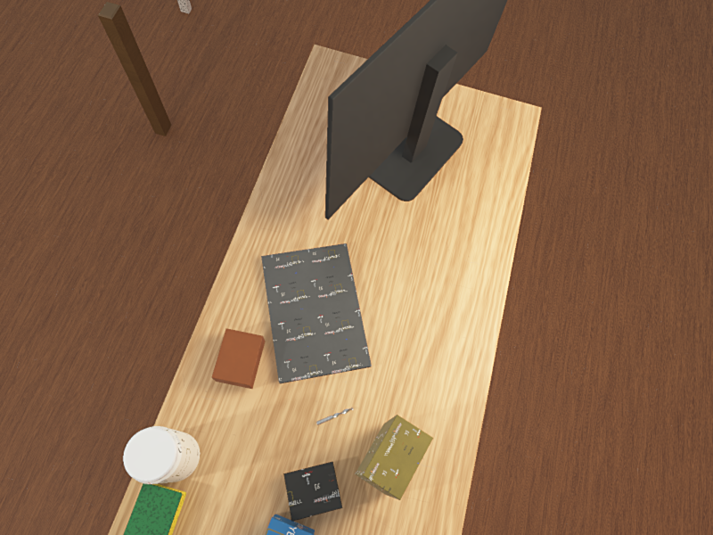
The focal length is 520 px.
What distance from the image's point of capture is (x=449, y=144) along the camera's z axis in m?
1.116

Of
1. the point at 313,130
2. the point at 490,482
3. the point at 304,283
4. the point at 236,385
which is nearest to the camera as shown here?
the point at 236,385

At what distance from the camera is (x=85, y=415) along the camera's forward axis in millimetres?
1691

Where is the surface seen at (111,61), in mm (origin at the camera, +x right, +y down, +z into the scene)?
(-1049, -885, 2214)

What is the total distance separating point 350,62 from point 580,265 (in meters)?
1.297

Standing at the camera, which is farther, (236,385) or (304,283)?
(304,283)

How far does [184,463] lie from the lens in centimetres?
76.7

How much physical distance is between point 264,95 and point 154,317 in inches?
40.81

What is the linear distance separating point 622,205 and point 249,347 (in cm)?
182.1

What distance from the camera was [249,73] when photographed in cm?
224.0

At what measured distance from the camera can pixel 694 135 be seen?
2285 mm

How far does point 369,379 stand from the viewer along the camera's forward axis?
93.1cm

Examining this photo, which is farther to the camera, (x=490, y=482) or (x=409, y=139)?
(x=490, y=482)

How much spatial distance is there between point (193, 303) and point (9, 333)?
620 millimetres

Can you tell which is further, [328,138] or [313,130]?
[313,130]

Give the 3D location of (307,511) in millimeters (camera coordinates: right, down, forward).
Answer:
(-79, 388, 822)

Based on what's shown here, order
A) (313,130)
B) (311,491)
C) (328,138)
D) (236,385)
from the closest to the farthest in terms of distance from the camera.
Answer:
(328,138), (311,491), (236,385), (313,130)

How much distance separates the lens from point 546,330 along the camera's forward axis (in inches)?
75.12

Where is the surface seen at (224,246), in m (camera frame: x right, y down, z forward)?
(-0.498, -0.079, 1.940)

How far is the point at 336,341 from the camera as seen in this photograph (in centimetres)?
94.0

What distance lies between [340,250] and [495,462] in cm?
111.1

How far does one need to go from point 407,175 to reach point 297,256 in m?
0.293

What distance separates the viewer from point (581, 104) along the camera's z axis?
90.73 inches
